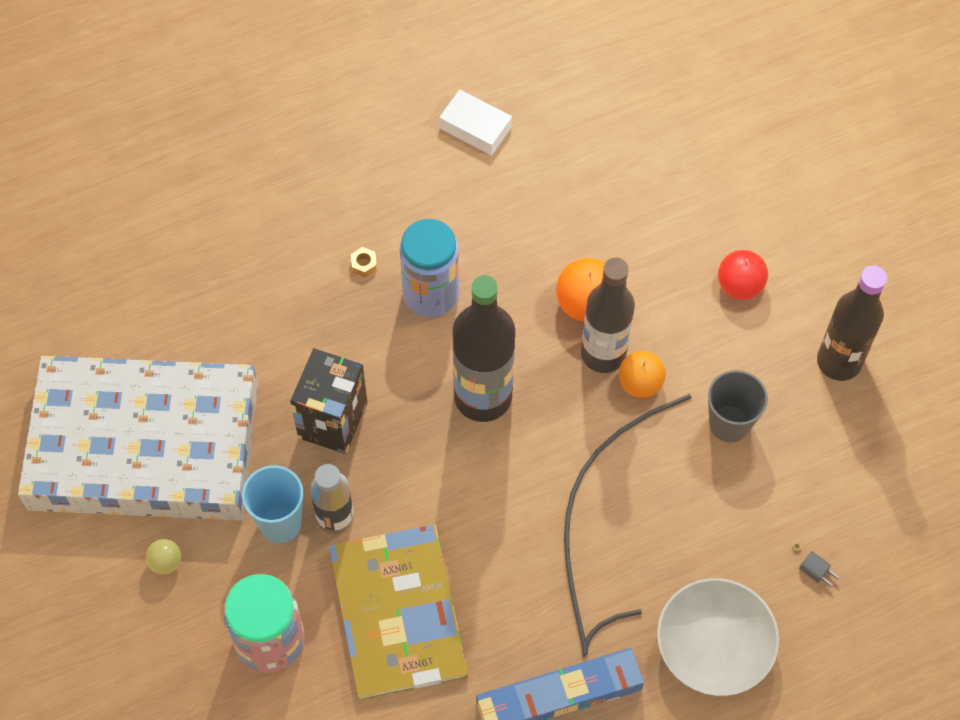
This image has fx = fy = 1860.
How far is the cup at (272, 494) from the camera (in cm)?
238.1
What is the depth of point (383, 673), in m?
2.229
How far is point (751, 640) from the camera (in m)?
2.258
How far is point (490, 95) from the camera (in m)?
2.603
